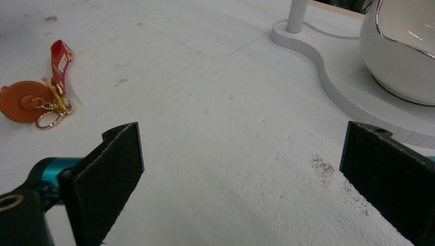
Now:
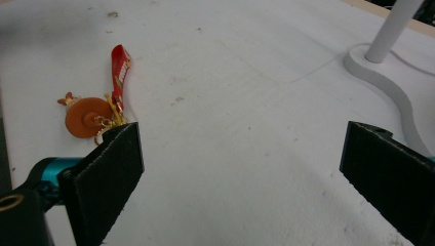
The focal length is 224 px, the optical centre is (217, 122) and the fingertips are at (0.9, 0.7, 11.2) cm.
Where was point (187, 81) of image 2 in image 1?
[129, 66]
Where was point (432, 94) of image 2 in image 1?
[338, 50]
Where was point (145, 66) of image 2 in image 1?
[87, 58]
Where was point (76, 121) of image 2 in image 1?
[12, 105]
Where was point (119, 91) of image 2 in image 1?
[60, 78]
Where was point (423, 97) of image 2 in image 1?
[332, 53]
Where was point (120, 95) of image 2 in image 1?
[61, 82]
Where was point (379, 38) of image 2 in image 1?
[292, 13]
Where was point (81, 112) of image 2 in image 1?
[17, 95]
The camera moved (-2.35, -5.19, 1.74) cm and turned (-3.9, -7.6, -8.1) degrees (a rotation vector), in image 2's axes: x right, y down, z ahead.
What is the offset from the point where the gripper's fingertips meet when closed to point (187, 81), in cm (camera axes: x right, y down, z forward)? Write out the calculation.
Same point in image 1: (129, 66)
Lens distortion: small
Without the rotation = (129, 66) rotated by (3.9, 7.6, 8.1) degrees = (170, 42)
Shift in y = 42 - 81 = -39 px
Pixels from centre = 42 - 122 = -80 px
Depth = (focal length * move down - pixels from centre * move ahead) / shift = (224 * (-5.19) - (-80) * 1.74) / (-39) = (-1162.56 - (-139.2)) / (-39) = -1023.36 / (-39) = 26.2 cm
Right of the camera = (x - centre x) * depth / focal length = (187 - 217) * 26.2 / 224 = -3.5 cm
Down from the camera = (y - centre y) * depth / focal length = (81 - 122) * 26.2 / 224 = -4.8 cm
Offset = (right, down, depth) - fingertips = (-3.5, -4.8, 26.2) - (0.9, 0.7, 11.2) = (-4.4, -5.5, 15.0) cm
Between the fingers? no
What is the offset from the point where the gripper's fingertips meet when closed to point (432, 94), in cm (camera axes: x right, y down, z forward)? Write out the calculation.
Same point in image 1: (338, 50)
Lens distortion: small
Without the rotation = (338, 50) rotated by (3.9, 7.6, 8.1) degrees = (395, 48)
Shift in y = 48 - 94 = -46 px
Pixels from centre = 48 - 122 = -74 px
Depth = (focal length * move down - pixels from centre * move ahead) / shift = (224 * (-5.19) - (-74) * 1.74) / (-46) = (-1162.56 - (-128.76)) / (-46) = -1033.8 / (-46) = 22.5 cm
Right of the camera ~ 21.8 cm
Down from the camera ~ -2.8 cm
Offset = (right, down, depth) - fingertips = (21.8, -2.8, 22.5) - (0.9, 0.7, 11.2) = (20.9, -3.5, 11.3) cm
Between the fingers? no
